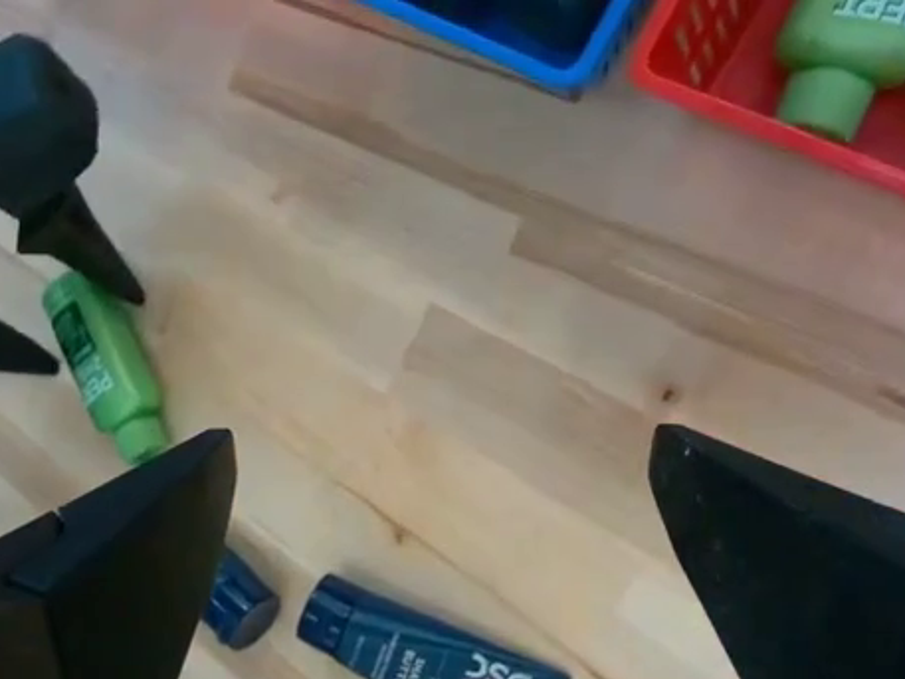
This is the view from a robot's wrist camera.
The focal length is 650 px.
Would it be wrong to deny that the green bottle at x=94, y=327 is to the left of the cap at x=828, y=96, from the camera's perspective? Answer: yes
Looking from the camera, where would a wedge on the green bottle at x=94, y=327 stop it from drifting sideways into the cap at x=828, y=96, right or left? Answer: right
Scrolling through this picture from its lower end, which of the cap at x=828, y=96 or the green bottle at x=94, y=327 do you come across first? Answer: the green bottle
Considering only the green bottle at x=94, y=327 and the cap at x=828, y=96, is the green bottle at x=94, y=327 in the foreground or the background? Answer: the background
